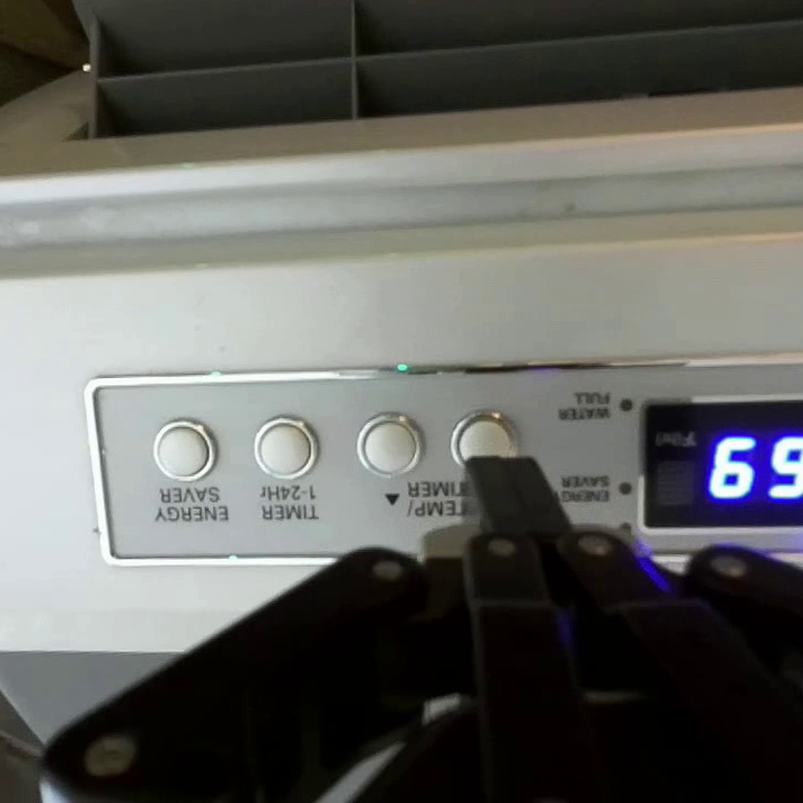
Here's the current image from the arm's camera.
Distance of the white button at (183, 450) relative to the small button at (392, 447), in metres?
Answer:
0.052 m
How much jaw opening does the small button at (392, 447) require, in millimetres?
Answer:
15 mm
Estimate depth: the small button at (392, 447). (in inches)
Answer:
7.8 in
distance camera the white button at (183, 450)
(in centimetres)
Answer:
20.4 cm
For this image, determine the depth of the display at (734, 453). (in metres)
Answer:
0.190 m
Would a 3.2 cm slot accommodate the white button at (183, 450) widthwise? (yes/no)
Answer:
yes
